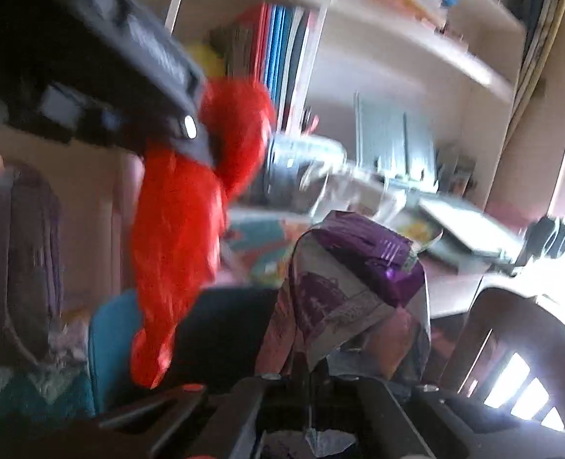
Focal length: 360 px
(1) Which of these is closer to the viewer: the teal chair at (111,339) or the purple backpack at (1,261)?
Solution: The teal chair
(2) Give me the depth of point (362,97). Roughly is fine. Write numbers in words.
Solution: Eighty-eight centimetres
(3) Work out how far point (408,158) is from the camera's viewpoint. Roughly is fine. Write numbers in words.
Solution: Ninety-four centimetres
